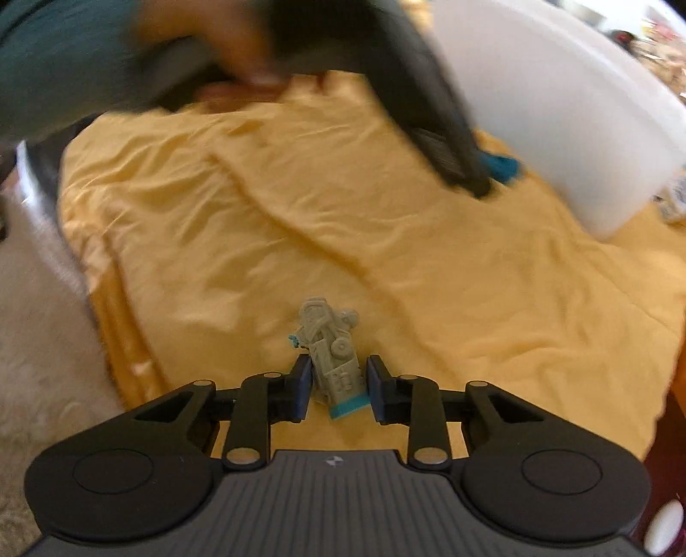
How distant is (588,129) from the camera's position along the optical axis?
6.09 inches

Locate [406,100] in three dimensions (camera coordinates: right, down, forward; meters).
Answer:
(0.023, -0.066, 0.096)

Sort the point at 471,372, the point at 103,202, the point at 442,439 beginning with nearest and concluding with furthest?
the point at 442,439
the point at 471,372
the point at 103,202

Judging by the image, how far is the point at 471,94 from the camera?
0.228 m

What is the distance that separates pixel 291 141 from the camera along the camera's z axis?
0.798 feet

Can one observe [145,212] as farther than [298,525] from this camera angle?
Yes

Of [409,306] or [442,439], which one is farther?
[409,306]

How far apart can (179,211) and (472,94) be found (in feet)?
0.863

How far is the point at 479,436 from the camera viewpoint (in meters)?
0.069

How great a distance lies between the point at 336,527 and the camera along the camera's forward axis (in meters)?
0.038

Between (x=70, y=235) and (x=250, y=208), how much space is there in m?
0.155

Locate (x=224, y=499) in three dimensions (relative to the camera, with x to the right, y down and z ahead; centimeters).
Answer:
(-1.9, 3.4, 4.2)

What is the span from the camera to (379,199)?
0.220m

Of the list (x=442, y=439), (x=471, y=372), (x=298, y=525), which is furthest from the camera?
(x=471, y=372)

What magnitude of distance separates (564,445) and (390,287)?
0.138 metres

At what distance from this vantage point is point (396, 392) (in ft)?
0.340

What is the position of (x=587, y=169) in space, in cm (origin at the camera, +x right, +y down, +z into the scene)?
(18.8, -9.3, 17.7)

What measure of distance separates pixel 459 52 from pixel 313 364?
0.890 feet

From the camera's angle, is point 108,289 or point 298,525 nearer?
point 298,525

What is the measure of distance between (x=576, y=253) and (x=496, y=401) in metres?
0.197

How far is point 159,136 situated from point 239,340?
0.731 ft

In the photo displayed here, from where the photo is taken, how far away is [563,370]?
163mm

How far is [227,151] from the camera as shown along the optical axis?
23.3 cm
